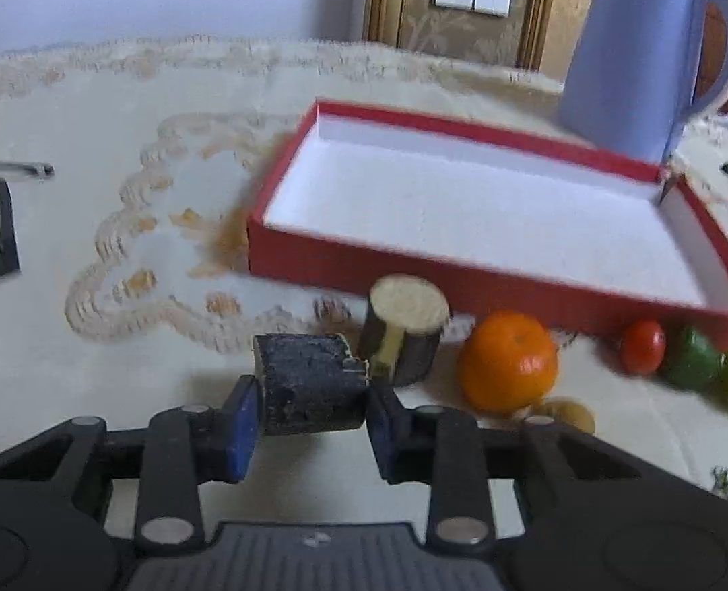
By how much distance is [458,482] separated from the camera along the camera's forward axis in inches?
3.00

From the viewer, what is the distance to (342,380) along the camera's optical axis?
0.459 ft

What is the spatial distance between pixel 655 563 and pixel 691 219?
0.38m

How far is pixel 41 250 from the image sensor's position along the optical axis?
0.24 meters

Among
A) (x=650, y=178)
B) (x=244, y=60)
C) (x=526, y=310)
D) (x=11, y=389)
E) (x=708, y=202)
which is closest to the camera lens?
(x=11, y=389)

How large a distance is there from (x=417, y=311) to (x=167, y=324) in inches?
4.43

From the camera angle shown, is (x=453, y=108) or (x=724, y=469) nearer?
(x=724, y=469)

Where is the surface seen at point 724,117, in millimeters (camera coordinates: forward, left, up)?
(1082, -1035, 474)

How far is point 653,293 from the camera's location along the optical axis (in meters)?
0.29

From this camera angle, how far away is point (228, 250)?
0.27 m

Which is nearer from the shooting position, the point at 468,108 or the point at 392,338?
the point at 392,338

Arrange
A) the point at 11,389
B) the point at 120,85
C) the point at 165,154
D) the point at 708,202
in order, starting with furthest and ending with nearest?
the point at 120,85
the point at 708,202
the point at 165,154
the point at 11,389

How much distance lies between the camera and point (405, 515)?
167 mm

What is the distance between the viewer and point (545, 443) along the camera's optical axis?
8.8 centimetres

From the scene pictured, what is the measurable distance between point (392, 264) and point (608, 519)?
0.18 meters

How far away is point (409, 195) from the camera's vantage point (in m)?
0.34

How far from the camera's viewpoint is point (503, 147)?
377 millimetres

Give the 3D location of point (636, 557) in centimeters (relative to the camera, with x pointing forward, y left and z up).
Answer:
(5.4, -3.8, -3.5)

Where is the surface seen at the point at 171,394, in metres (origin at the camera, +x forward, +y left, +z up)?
(0.190, 0.077, -0.041)

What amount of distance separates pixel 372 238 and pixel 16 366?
0.665 feet

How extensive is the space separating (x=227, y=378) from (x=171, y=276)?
0.07 metres

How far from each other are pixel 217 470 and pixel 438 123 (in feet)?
1.11

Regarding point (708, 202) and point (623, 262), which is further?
point (708, 202)
